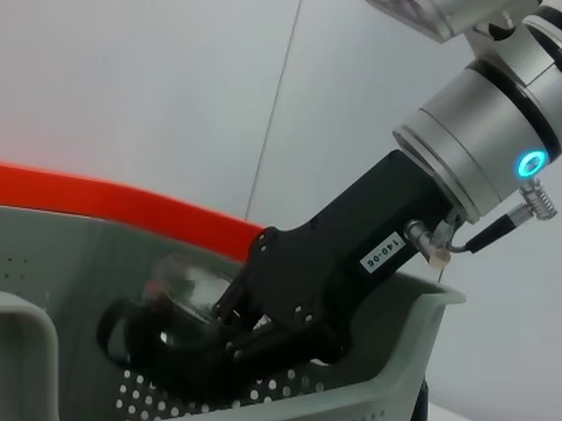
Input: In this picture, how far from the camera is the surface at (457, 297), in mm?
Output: 380 millimetres.
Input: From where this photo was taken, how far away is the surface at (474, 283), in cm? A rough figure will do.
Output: 100 centimetres.
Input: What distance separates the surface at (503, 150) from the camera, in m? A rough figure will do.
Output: 0.36 metres.
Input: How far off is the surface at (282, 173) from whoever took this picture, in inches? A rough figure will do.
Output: 28 inches.
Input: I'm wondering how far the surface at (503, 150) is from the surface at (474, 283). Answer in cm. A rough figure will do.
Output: 66 centimetres.
